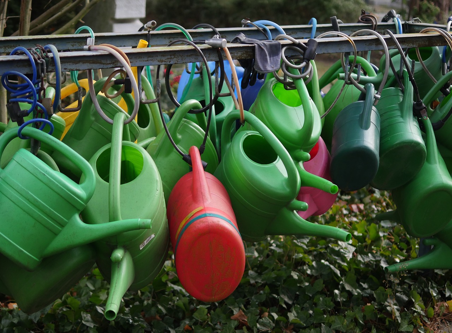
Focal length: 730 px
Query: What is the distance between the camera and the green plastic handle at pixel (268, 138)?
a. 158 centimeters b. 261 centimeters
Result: a.
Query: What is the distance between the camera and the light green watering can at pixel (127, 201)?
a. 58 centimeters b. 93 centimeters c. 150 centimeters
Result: c.
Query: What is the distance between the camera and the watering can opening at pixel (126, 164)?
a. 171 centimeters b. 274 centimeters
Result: a.
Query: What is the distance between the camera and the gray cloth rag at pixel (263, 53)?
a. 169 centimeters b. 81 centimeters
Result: a.
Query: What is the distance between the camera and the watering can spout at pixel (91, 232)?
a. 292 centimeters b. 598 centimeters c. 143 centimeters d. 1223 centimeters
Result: c.
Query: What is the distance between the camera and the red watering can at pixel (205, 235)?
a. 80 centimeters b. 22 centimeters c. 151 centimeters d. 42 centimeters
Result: c.
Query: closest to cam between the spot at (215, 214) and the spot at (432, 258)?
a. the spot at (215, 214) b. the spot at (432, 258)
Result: a.
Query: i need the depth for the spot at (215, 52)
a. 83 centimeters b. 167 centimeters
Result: b.
